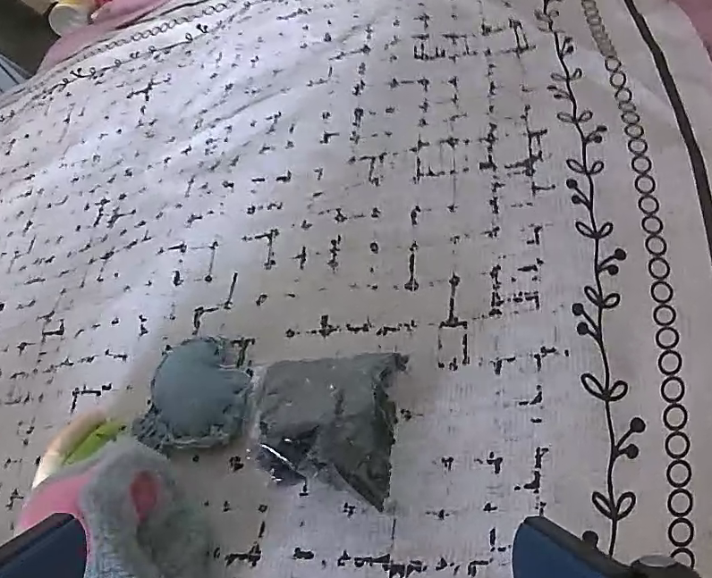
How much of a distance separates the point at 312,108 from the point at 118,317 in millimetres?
178

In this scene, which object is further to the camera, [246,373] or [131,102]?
[131,102]

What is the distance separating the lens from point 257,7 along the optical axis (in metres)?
0.540

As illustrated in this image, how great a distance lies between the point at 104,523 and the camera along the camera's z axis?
220 millimetres

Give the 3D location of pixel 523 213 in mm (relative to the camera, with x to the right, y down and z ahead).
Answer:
(80, -37, 312)

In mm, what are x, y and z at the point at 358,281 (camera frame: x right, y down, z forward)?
(1, -4, 327)

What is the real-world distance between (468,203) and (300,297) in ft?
0.317

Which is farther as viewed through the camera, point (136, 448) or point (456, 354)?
point (456, 354)

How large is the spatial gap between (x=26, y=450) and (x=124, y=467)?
0.555 ft

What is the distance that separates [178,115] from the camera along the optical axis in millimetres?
510

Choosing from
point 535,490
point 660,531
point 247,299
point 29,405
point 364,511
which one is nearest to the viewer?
point 660,531

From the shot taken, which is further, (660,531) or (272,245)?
(272,245)

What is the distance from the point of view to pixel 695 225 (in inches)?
10.98

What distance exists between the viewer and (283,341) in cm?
32.4

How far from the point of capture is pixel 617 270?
0.280m

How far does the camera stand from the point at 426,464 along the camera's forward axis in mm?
268

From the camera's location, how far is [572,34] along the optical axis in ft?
1.256

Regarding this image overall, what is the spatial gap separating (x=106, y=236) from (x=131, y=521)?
28.3 centimetres

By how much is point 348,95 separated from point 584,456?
0.268 metres

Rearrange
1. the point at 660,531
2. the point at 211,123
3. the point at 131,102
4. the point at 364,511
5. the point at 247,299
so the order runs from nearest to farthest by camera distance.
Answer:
the point at 660,531 < the point at 364,511 < the point at 247,299 < the point at 211,123 < the point at 131,102

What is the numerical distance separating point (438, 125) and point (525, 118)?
50mm

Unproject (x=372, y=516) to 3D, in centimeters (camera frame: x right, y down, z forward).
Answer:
(0.8, 9.2, 26.0)

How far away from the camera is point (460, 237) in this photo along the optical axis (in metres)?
0.321
